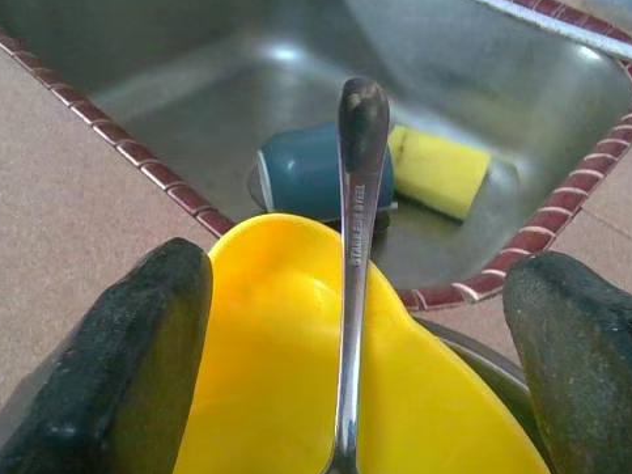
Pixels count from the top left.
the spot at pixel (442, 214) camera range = 46.9 cm
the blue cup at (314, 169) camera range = 40.3 cm
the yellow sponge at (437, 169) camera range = 47.1 cm
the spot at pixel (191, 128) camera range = 51.4 cm
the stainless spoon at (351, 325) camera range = 13.1 cm
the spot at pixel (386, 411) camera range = 13.2 cm
